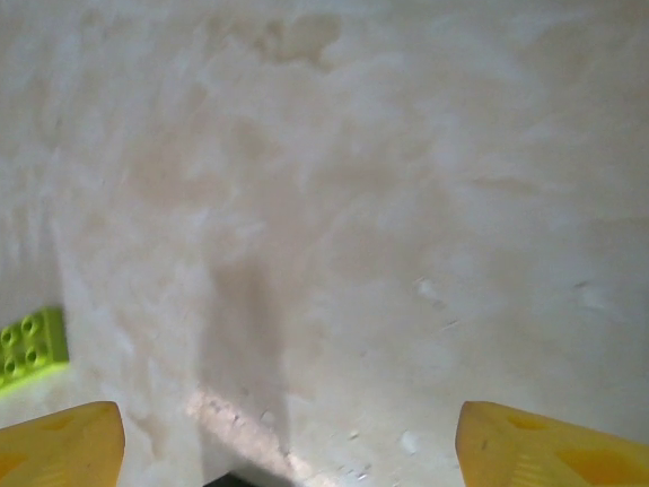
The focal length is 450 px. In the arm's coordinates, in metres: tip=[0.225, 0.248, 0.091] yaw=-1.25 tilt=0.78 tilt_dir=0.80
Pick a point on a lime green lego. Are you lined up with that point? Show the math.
Lime green lego: pixel (18, 354)
Where the gripper would land if lowered straight down: (379, 395)
Offset right in the picture ≈ -0.183 m
Offset up in the picture ≈ 0.016 m
Picture right, in the arm's axes = (cos(yaw), sin(yaw)) = (cos(-1.25), sin(-1.25)) = (0.315, -0.949)
Picture up, in the arm's axes = (-sin(yaw), cos(yaw)) = (0.949, 0.315)
Move = offset right × picture right + offset up × picture up = -0.183 × (0.315, -0.949) + 0.016 × (0.949, 0.315) = (-0.042, 0.179) m
Target = tip + move = (0.225, 0.248) + (-0.042, 0.179) = (0.183, 0.427) m
Length of the move = √((-0.042)² + 0.179²) = 0.184 m
Lined up (within 0.02 m)? 0.184 ≥ 0.02, so no
